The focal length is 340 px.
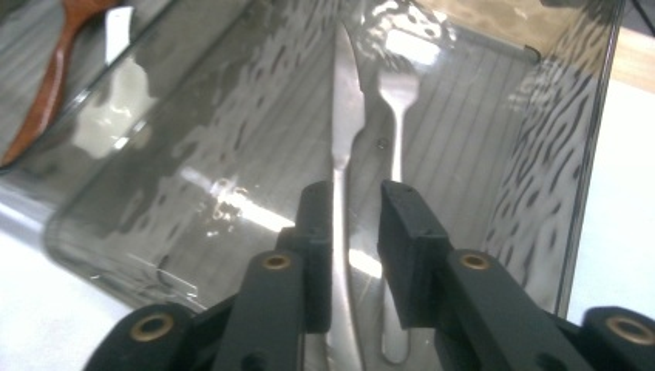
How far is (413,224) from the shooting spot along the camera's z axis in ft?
0.253

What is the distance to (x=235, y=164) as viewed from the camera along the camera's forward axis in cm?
19.3

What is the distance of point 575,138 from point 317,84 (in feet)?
0.480

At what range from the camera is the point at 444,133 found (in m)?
0.214

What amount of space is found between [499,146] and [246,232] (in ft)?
0.535

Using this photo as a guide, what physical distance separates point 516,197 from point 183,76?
0.532 feet

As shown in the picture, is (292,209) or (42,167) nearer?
(42,167)

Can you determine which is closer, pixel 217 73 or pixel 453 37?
pixel 217 73

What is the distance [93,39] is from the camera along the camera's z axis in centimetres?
22.5

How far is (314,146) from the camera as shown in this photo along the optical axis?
20.3cm

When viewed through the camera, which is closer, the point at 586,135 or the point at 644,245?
the point at 586,135

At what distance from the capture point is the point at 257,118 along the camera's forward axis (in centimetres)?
19.9

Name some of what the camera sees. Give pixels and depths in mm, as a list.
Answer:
- knife (345,116): 207 mm
- brown wooden spoon (47,81): 200 mm
- fork (399,96): 223 mm
- white spoon (108,116): 136 mm

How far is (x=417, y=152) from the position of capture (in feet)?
0.679

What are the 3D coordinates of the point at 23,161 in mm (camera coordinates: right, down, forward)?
(-102, -8, 112)

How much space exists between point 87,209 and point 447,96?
20.9 centimetres

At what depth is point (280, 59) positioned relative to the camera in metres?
0.193

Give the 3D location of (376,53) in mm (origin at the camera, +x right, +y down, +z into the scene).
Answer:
(35, -94, 237)
